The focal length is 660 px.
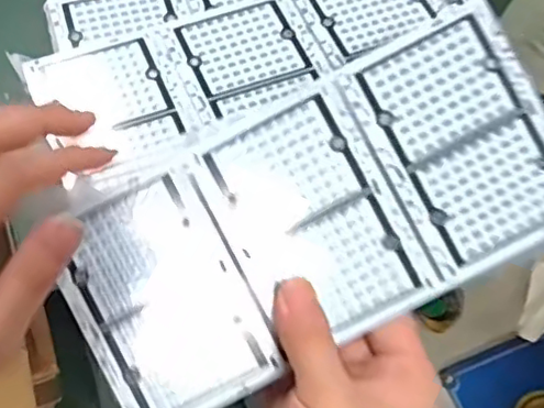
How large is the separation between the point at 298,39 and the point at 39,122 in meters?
0.18

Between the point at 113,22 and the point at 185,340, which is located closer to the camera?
the point at 185,340

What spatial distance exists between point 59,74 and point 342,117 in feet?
0.50

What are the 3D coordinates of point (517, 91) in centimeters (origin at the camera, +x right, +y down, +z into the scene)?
(10.9, -5.3, 36.3)

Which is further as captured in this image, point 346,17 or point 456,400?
point 456,400

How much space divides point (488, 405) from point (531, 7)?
297mm

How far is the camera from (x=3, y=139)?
0.25m

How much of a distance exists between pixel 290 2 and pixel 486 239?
0.17 metres

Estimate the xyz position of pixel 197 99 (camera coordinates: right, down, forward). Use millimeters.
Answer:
(-42, -57, 363)

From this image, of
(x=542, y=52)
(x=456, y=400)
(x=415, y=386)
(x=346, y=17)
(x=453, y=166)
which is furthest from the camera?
(x=456, y=400)

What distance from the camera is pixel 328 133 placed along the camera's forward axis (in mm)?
337

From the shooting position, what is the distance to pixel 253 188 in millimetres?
329

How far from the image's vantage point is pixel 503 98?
1.183 feet

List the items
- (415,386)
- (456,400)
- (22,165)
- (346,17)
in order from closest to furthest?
1. (22,165)
2. (415,386)
3. (346,17)
4. (456,400)

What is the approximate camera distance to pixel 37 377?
0.75 meters

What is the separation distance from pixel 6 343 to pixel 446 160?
0.735ft

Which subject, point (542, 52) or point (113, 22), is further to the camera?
point (542, 52)

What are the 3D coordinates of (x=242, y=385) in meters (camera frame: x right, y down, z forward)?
(-0.016, 0.086, 0.321)

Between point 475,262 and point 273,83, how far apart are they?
0.14m

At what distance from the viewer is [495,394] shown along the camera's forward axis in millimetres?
578

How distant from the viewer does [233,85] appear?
0.37 metres

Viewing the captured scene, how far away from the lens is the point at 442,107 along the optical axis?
0.35 metres

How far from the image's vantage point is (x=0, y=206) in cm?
24.9
